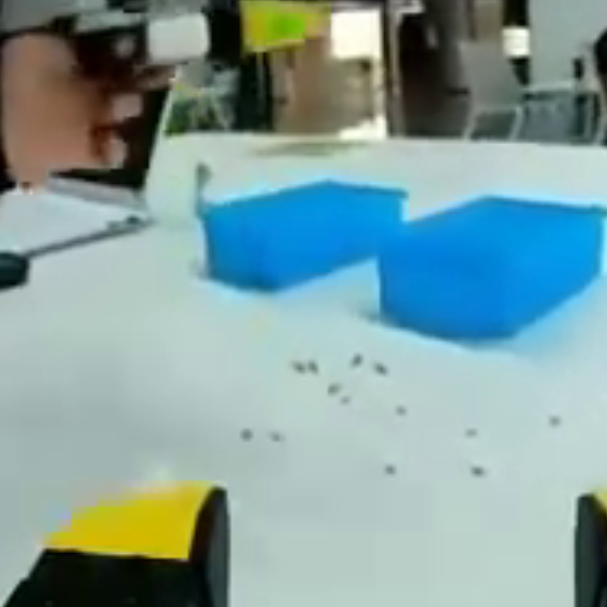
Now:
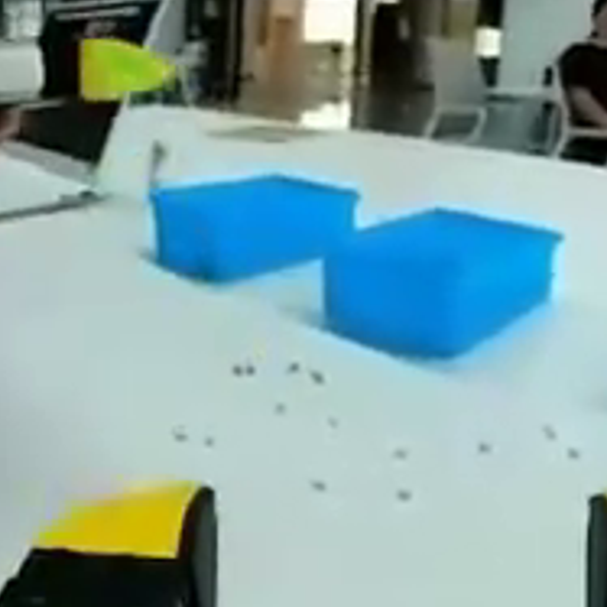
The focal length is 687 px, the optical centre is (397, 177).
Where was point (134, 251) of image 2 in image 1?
[186, 267]
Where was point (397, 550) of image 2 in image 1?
[474, 523]
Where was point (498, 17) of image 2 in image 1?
[523, 16]
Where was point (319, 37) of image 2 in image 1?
[348, 53]
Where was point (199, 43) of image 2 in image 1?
[227, 73]
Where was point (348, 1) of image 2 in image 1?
[373, 16]
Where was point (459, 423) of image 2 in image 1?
[525, 398]
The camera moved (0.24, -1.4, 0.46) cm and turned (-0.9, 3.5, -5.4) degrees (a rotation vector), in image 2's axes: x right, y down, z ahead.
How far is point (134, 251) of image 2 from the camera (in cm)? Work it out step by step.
Match in image 1: (186, 267)
Lens distortion: too large to triangulate
Depth by eye ≈ 59.4 cm
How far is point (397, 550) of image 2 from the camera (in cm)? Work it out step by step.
Match in image 1: (474, 523)
Lens distortion: too large to triangulate
Depth by eye ≈ 24.6 cm
